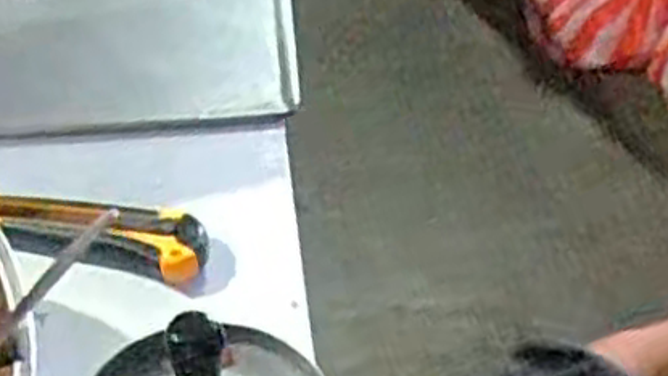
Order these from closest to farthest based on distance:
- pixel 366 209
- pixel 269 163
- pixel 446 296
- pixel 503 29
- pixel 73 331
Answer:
pixel 73 331, pixel 269 163, pixel 446 296, pixel 366 209, pixel 503 29

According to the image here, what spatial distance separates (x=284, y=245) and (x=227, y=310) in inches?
2.19

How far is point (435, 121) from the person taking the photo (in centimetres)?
191.2

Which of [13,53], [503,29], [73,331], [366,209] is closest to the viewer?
[73,331]

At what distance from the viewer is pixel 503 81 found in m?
1.886

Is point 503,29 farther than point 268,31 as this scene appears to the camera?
Yes

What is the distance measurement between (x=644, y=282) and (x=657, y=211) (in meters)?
0.111

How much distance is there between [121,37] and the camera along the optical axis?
2.288 ft

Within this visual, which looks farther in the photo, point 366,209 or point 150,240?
point 366,209

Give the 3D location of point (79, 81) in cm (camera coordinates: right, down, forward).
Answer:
(-16.1, -6.8, 65.1)

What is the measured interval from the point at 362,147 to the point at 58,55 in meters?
1.167

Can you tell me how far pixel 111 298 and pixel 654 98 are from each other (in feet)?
4.651

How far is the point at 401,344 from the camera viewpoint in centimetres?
144.3

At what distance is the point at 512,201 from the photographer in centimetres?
163.7

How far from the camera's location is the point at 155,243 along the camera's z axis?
0.519 m

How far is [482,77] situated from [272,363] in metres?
1.476

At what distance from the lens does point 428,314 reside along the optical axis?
4.892 feet

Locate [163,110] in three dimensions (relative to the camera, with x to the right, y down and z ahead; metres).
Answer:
(-0.105, -0.048, 0.640)

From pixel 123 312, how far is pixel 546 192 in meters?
1.241

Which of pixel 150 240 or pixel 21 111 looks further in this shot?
pixel 21 111

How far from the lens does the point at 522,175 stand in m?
1.661

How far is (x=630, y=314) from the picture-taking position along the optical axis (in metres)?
1.565

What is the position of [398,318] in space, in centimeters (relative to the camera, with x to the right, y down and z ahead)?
(8.4, 17.8, 146.3)
